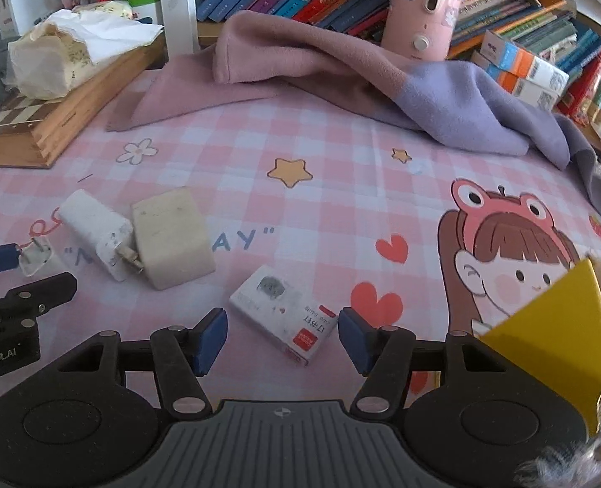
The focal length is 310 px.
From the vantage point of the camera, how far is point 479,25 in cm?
31.1

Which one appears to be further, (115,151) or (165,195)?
(115,151)

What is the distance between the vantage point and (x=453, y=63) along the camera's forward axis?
0.27 m

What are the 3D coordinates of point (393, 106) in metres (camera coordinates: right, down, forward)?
(0.098, -0.142, 0.294)

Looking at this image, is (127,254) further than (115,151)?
No

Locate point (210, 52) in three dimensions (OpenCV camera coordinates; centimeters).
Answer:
(-10.0, -22.1, 30.0)

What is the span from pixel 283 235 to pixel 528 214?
0.26 m

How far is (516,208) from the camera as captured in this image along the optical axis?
263 mm

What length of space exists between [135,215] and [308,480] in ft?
0.58

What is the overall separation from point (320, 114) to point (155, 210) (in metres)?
0.20

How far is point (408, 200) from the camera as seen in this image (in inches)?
9.72

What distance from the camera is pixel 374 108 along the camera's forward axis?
0.30 m

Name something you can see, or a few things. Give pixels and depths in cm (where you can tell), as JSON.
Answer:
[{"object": "small flat box", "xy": [285, 313], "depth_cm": 16.6}, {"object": "yellow container", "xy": [559, 330]}, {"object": "pink checked table", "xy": [333, 196], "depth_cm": 24.0}]

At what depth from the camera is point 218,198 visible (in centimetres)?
22.8

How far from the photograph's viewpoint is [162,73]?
0.26 m

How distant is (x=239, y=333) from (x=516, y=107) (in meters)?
0.38

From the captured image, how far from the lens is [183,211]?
18.1 cm

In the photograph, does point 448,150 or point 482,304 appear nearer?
point 482,304
